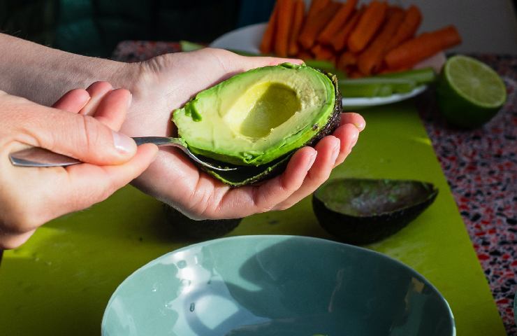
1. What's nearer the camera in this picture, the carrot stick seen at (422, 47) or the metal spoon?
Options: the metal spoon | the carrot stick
the metal spoon
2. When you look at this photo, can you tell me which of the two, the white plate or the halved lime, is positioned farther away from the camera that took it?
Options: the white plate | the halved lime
the white plate
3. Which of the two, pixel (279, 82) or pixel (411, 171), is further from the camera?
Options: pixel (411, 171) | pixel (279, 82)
pixel (411, 171)
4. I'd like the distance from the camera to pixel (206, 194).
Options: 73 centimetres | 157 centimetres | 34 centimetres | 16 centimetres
73 centimetres
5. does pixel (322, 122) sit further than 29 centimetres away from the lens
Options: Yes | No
Yes
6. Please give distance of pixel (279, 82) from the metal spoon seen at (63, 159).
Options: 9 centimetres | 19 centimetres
19 centimetres
